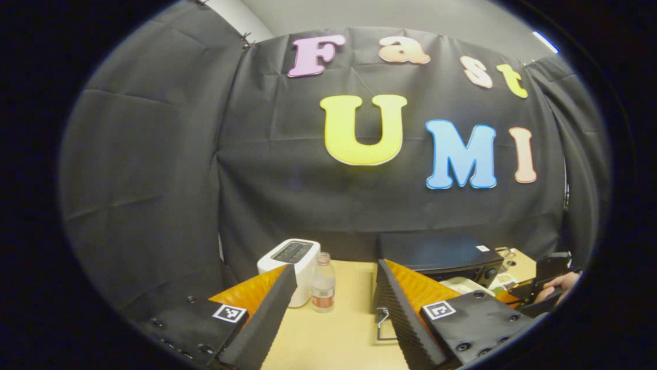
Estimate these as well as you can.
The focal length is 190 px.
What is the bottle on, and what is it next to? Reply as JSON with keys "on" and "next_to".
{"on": "table", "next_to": "white appliance"}
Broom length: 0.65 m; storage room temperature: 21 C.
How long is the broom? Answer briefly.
0.65 m
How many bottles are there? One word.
One
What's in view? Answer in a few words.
Colourful letters, black curtains, white appliance, bottle, table, gripper jaws, a hand
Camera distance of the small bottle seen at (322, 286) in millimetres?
397 mm
